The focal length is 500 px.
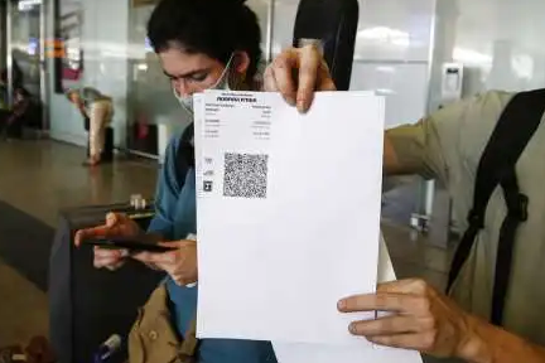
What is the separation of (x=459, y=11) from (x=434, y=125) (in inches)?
164

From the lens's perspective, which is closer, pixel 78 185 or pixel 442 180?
pixel 442 180

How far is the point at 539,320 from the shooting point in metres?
0.79

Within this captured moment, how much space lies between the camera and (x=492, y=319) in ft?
2.73

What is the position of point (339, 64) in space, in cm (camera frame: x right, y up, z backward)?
(17, 30, -125)

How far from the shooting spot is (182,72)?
1276 millimetres

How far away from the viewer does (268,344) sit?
3.75ft

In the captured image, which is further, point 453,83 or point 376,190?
point 453,83

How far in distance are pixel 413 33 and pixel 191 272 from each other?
15.0 ft

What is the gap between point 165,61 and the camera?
1299 millimetres

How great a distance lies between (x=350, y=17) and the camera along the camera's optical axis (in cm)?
125

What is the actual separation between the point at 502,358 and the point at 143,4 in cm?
831

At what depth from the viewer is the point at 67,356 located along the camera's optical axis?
2045 millimetres

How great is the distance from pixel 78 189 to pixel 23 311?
117 inches

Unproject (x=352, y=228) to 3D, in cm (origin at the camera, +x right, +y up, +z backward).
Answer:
(11, -6, -67)

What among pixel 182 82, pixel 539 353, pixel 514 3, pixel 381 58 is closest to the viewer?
pixel 539 353

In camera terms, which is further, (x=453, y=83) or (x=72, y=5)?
(x=72, y=5)

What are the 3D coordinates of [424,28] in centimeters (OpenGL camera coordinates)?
(151, 152, -479)

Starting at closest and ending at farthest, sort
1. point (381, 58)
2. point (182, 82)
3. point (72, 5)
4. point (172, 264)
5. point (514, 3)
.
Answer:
point (172, 264) → point (182, 82) → point (514, 3) → point (381, 58) → point (72, 5)

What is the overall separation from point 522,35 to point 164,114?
211 inches

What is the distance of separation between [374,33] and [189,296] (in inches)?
183

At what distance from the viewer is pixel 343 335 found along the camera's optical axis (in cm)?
70

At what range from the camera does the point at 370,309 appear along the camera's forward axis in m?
0.66
